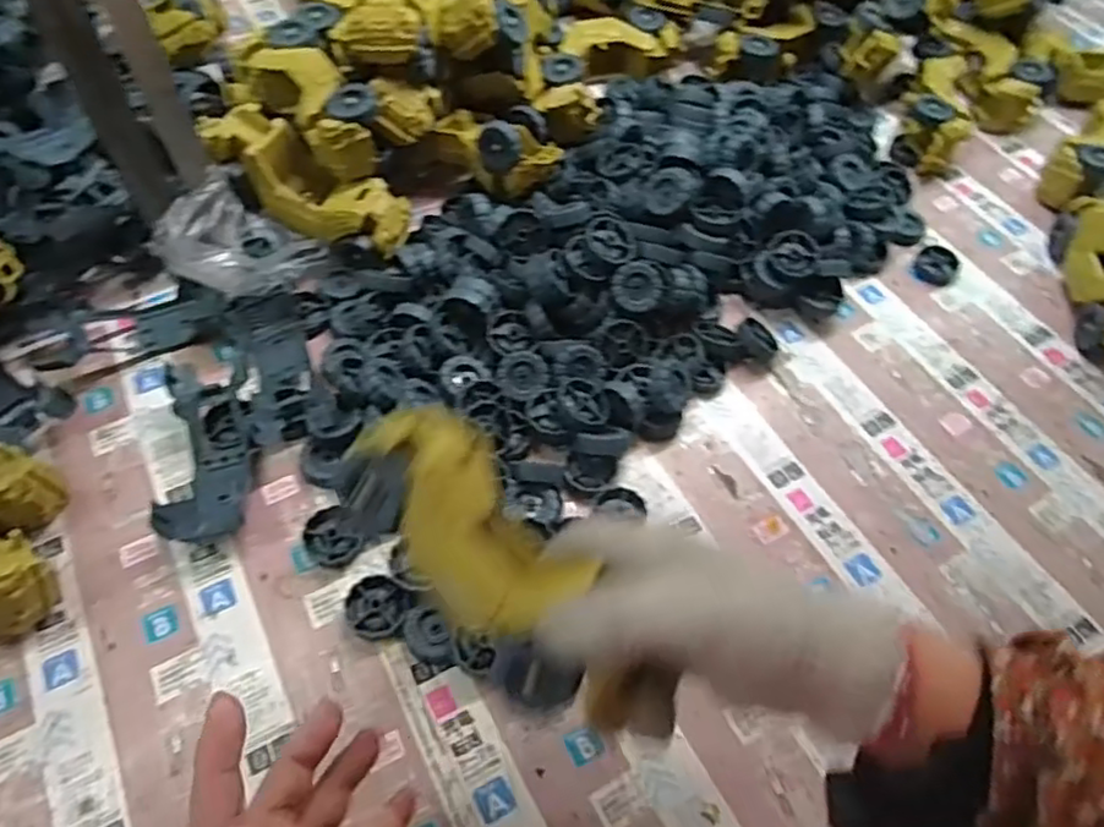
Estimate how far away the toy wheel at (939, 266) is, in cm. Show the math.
Opposite edges: (911, 265), (960, 265)
True span: about 4.5 cm
Apparent span = 960 - 911 = 49 px
Focal length: about 760 px
Distance = focal length * true span / apparent span = 760 * 4.5 / 49 = 69.8 cm
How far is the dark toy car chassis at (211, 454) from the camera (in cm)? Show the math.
Opposite edges: (192, 369), (176, 541)
True span: about 12.0 cm
Apparent span = sqrt((192 - 176)^2 + (541 - 369)^2) = 173 px
Distance = focal length * true span / apparent span = 760 * 12.0 / 173 = 52.7 cm
